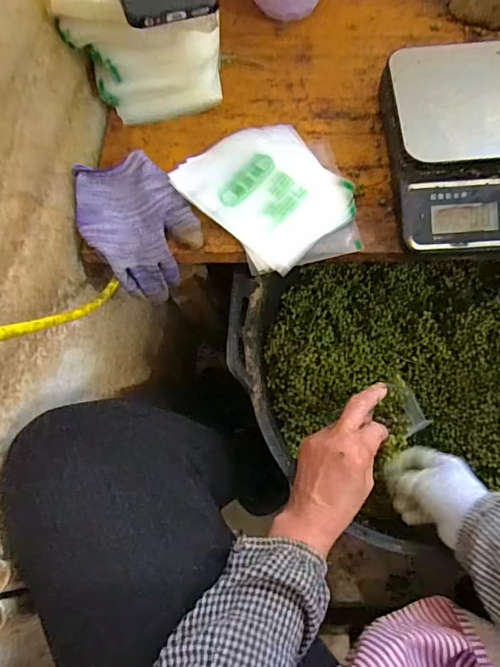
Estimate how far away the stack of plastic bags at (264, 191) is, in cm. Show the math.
Edge pixels: (221, 140), (333, 257)
Real span ≈ 15.5 cm
Span in the image = sqrt((333 - 221)^2 + (257 - 140)^2) = 162 px
Focal length ≈ 470 px
Depth = focal length * real span / span in the image = 470 * 15.5 / 162 = 45.0 cm
